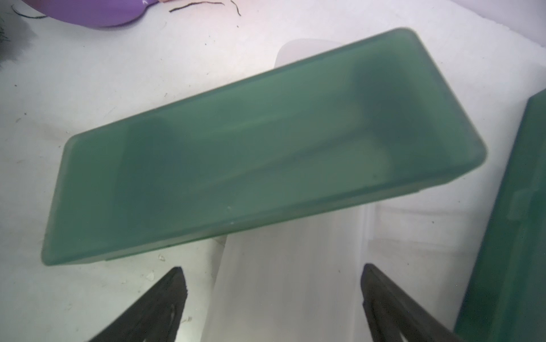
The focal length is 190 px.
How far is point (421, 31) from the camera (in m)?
0.160
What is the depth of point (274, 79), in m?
0.100
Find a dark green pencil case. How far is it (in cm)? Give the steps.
Position in the image: (251, 148)
Edges: (46, 228), (454, 95)
Apparent size = √((454 − 46)² + (228 − 95)²) = 429 px
Physical size ≈ 21.6 cm
Distance = focal length × physical size ÷ apparent size = 190 × 21.6 ÷ 429 = 9.6 cm
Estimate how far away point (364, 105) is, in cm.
9.4
